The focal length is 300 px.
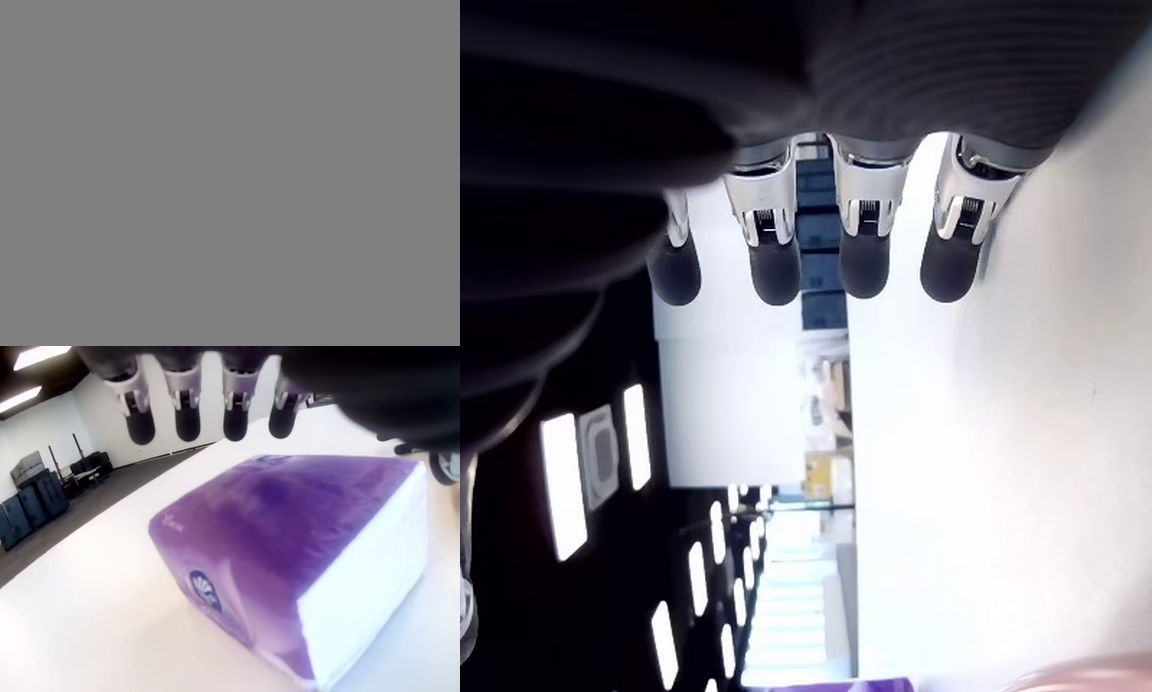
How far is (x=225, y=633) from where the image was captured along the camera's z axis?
0.572ft

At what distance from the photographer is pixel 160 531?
16.2 centimetres

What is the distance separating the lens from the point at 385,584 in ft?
0.40

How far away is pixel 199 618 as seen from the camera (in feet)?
0.64

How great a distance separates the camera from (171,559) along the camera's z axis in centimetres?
15.8

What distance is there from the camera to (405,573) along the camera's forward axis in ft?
0.44

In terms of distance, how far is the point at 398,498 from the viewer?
0.363 ft

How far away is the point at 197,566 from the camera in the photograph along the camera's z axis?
13.6cm

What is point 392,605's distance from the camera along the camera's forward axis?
0.13 metres
